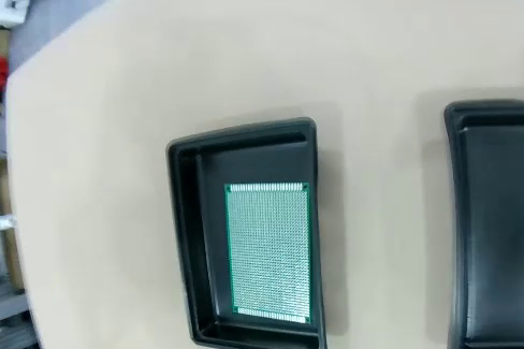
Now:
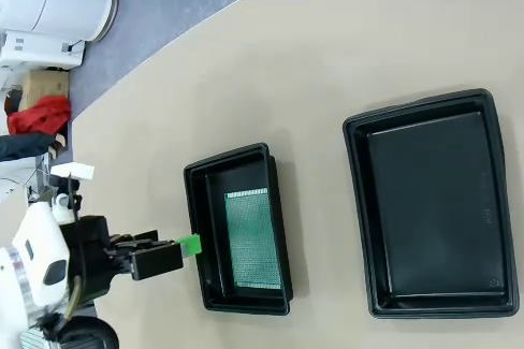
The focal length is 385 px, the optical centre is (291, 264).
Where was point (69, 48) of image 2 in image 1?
[12, 4]
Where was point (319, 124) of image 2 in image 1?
[388, 101]
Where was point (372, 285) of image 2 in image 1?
[457, 333]
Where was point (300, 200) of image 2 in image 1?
[348, 205]
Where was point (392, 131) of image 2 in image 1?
[496, 129]
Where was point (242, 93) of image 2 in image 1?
[264, 45]
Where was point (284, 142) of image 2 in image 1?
[328, 120]
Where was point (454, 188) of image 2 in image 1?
out of view
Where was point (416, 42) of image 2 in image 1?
out of view
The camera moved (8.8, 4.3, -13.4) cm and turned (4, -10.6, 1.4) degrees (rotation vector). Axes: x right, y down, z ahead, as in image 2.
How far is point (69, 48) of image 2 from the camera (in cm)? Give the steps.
In image 1: (12, 4)
Lens distortion: too large to triangulate
Depth ≈ 203.8 cm
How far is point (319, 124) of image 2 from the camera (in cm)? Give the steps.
In image 1: (388, 101)
Lens distortion: too large to triangulate
Depth ≈ 38.7 cm
